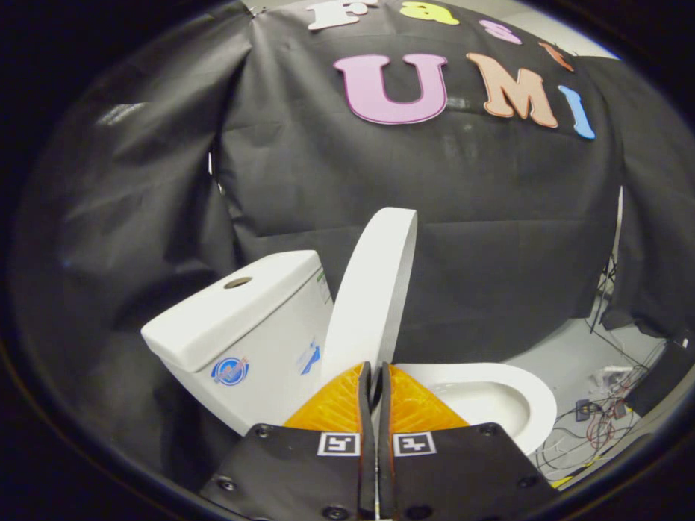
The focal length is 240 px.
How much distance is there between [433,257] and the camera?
2.084 ft

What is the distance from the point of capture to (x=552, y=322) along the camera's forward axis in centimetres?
69.2

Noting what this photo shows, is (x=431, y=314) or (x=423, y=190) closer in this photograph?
(x=423, y=190)

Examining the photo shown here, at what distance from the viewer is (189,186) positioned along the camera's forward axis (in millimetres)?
435

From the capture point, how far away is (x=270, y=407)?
0.248 m

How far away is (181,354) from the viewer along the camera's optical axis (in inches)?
6.61

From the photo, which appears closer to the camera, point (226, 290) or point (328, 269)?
point (226, 290)

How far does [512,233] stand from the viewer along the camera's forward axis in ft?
1.922

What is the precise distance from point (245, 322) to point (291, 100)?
63.9 centimetres

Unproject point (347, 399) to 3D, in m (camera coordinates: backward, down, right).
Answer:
(-0.093, 0.071, -0.002)

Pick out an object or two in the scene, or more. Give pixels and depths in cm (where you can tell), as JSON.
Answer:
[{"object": "cistern", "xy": [248, 322], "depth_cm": 25.2}, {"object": "toilet lid", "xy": [375, 292]}, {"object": "floor", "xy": [569, 352], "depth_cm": 62.1}, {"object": "bowl", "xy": [494, 393]}]

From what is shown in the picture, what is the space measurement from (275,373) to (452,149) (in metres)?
0.661

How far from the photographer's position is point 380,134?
536 millimetres

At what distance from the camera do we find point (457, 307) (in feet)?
2.244

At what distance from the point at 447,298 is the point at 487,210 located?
32.0 cm

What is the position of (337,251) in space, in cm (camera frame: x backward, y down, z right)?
(-65.2, -2.6, -2.6)

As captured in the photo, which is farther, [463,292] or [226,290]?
[463,292]

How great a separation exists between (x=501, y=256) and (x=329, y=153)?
579 millimetres
